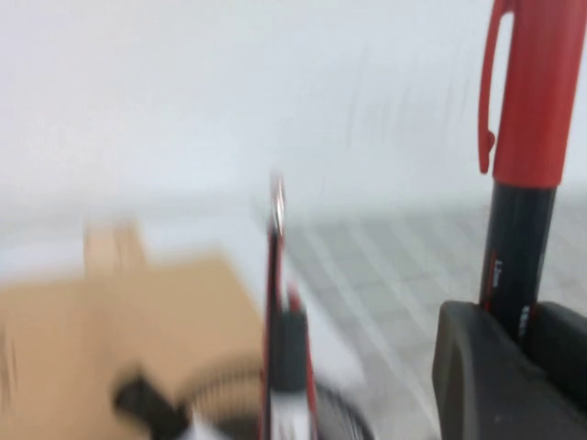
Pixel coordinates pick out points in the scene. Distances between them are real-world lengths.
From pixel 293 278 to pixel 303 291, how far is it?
0.02m

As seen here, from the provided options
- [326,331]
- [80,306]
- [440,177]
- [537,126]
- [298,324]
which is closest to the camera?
[537,126]

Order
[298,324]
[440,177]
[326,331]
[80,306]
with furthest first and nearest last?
[440,177] > [326,331] > [80,306] > [298,324]

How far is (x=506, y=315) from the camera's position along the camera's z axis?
10.8 cm

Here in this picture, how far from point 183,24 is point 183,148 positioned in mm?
109

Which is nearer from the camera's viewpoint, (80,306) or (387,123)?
(80,306)

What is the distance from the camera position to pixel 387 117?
558 millimetres

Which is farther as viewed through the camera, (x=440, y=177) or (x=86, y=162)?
(x=440, y=177)

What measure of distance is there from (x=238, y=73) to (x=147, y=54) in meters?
0.08

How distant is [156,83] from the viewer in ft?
1.54

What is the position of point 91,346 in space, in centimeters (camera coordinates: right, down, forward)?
(-13.4, 8.2, 38.3)

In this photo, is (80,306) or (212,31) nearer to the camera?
(80,306)

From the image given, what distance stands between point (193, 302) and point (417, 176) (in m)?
0.30

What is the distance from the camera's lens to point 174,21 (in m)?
0.45

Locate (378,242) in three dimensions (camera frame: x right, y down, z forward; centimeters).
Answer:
(9.6, 1.6, 59.1)

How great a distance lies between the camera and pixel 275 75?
1.631ft

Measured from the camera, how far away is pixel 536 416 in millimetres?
65

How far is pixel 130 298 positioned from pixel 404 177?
0.32m

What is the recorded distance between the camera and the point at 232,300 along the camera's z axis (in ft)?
1.50

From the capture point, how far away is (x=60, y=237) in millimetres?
503

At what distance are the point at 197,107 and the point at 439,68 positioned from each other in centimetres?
23.8

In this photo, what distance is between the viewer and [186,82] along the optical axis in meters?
0.48

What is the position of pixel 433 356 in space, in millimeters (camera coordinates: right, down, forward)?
(117, 104, 448)
